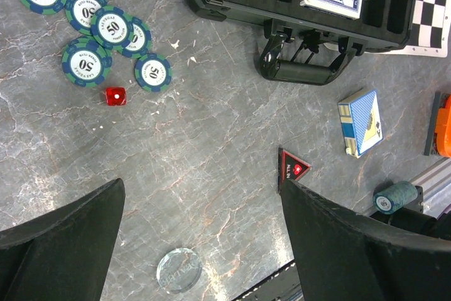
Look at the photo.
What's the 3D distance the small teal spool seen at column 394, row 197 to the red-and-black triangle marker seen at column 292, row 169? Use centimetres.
From the small teal spool to the red-and-black triangle marker it is 23.1 cm.
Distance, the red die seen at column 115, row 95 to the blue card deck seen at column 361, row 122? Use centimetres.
distance from the red die to the blue card deck is roughly 36.3 cm
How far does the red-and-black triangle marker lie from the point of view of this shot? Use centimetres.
Relative to the camera, the red-and-black triangle marker sits at a depth of 38.9 cm.
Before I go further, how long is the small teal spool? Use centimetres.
Physically, the small teal spool is about 8.2 cm in length.
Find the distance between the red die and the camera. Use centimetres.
The distance from the camera to the red die is 26.1 cm.
